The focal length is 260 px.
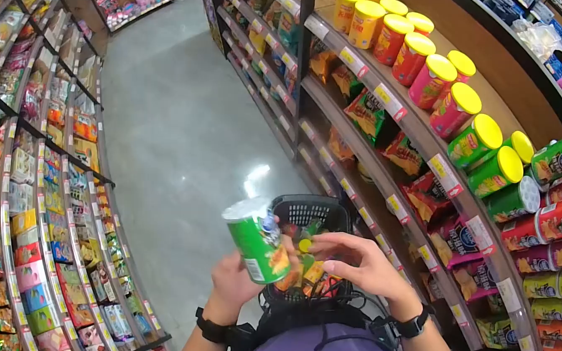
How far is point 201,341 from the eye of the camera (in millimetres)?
364

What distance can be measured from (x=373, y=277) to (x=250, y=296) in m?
0.212

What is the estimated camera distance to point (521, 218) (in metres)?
0.338

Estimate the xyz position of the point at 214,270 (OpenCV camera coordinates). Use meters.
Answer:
(-0.104, 0.143, 0.365)

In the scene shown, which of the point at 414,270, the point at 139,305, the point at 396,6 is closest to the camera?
the point at 396,6

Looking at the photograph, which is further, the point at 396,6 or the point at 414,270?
the point at 414,270

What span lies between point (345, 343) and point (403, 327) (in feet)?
0.339

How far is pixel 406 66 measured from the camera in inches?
18.86

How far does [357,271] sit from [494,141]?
1.134ft

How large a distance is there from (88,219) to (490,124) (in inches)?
76.10

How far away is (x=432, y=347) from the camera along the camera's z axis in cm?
30.4

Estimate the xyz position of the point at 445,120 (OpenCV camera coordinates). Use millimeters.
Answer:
(333, -119, 439)

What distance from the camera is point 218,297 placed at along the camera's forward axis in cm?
38.2

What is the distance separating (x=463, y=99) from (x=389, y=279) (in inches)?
13.90

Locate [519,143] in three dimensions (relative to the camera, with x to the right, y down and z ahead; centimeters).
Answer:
(46.9, -7.6, 34.1)

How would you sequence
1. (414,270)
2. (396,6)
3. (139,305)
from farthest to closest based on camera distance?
(139,305) > (414,270) > (396,6)

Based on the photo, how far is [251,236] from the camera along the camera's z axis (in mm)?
329

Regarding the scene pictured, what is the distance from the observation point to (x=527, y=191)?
1.011 ft

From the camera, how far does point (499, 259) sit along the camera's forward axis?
1.256 feet

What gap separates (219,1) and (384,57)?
174.9 centimetres

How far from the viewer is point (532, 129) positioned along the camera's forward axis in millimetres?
435

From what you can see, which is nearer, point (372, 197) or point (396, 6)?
point (396, 6)
